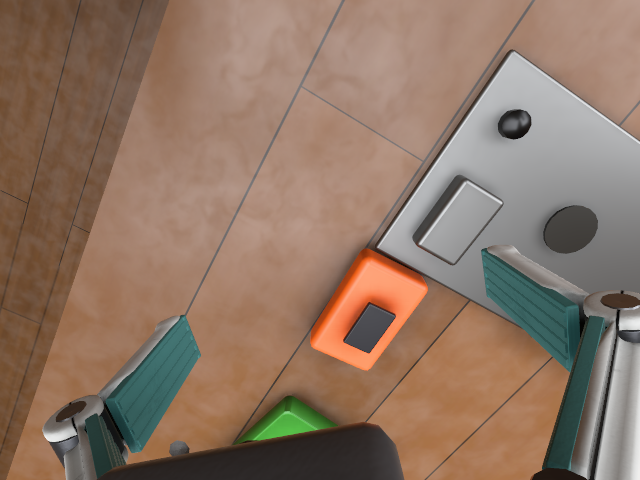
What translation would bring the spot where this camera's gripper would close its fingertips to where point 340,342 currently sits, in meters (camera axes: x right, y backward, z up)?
(0.017, -0.219, -0.083)

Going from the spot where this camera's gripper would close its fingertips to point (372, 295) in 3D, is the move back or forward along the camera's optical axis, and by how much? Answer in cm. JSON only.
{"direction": "forward", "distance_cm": 19.6}

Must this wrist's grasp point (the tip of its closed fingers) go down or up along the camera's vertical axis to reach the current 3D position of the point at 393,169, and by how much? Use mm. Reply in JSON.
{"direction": "up", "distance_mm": 102}

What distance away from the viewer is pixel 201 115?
1.094ft

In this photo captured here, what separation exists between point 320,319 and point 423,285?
12.1cm

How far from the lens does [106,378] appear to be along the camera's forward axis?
458 millimetres

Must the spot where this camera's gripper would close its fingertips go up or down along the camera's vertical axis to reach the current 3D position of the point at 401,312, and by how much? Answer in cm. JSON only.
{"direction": "down", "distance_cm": 4.6}

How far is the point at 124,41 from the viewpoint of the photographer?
3.051 feet

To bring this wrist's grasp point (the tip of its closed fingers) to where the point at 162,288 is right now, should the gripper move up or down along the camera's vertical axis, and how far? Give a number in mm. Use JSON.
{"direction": "down", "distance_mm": 25}

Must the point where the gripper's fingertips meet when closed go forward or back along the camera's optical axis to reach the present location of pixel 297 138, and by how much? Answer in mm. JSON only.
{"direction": "forward", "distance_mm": 170}

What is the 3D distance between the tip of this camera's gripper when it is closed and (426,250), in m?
0.206

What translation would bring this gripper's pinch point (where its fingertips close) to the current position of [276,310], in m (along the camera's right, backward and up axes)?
(-0.058, -0.245, -0.052)

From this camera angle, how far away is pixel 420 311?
0.412 metres

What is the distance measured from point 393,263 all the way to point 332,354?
0.125m

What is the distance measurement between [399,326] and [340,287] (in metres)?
0.077

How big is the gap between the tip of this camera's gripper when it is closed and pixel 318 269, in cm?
22.3

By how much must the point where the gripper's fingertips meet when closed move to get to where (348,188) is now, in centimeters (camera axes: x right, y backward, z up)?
(2.3, -18.8, 8.4)

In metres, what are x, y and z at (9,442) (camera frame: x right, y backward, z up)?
(-1.349, -1.513, -0.880)

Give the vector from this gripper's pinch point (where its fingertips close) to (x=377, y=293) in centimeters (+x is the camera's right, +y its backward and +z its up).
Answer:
(5.4, -19.5, -2.5)

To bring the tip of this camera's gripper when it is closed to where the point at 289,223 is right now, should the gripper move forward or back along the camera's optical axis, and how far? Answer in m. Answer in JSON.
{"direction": "forward", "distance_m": 0.203}
